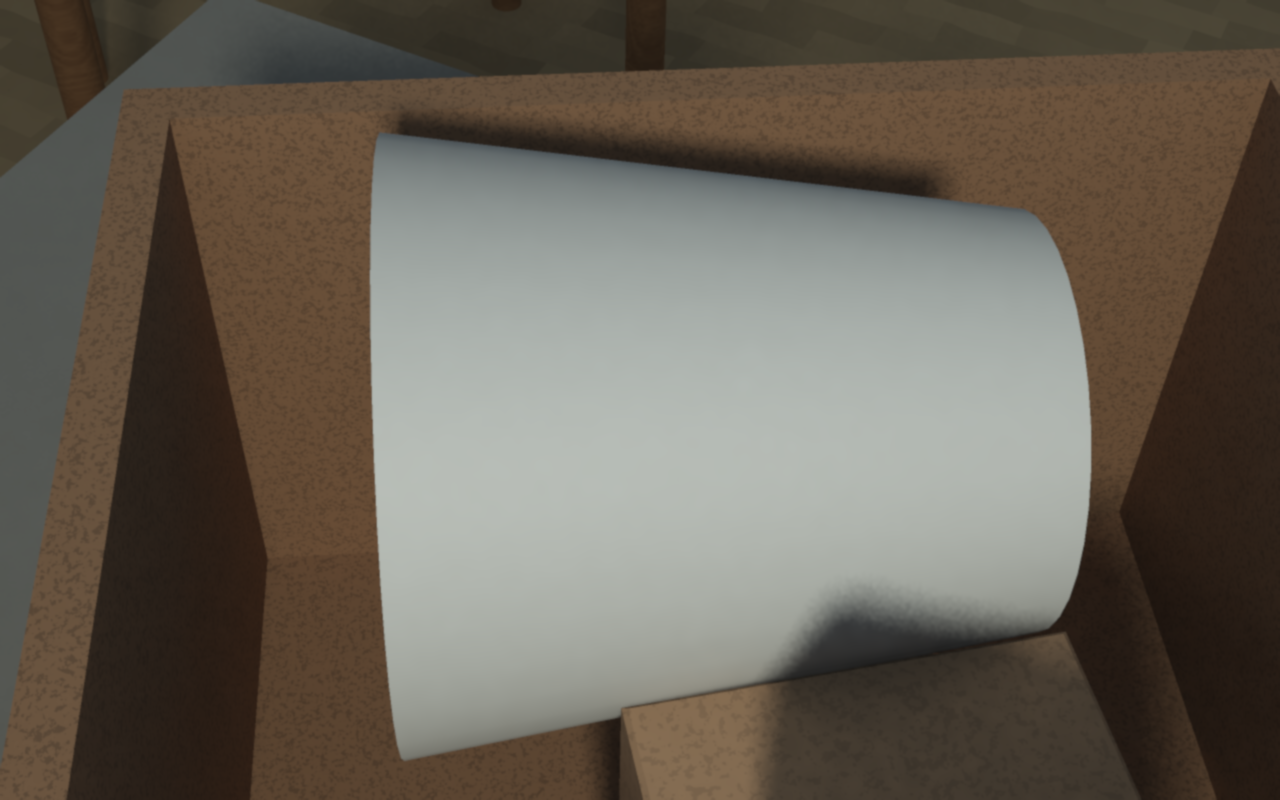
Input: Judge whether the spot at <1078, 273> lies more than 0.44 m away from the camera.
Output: No.
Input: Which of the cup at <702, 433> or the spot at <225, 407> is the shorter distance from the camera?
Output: The cup at <702, 433>.
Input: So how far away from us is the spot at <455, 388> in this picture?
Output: 0.212 m.
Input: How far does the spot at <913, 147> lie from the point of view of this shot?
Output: 0.304 m.
